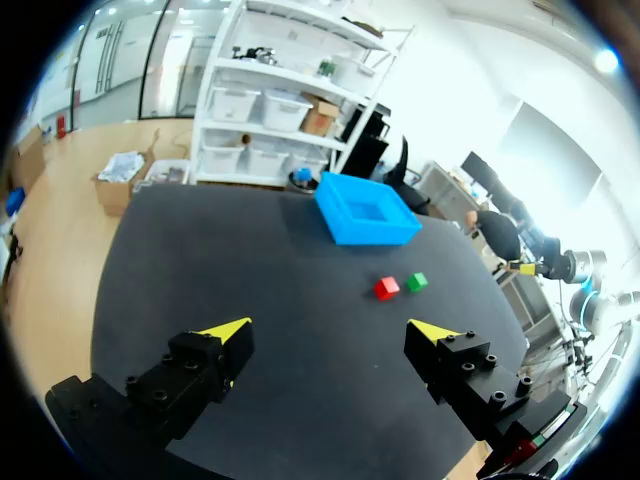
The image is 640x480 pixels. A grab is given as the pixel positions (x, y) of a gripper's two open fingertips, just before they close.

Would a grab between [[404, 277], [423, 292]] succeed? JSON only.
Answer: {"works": true}

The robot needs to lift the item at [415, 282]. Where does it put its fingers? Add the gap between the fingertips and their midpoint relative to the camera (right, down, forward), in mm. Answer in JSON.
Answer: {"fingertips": [[403, 273], [425, 295]], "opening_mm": 73, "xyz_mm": [188, 88, 432]}

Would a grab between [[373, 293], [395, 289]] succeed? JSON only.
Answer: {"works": true}

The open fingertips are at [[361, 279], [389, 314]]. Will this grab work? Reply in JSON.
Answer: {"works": false, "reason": "slips"}

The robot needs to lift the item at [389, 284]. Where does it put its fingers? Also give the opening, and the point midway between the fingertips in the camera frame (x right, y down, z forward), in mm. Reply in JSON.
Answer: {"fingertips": [[377, 277], [391, 304]], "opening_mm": 61, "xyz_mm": [104, 86, 380]}

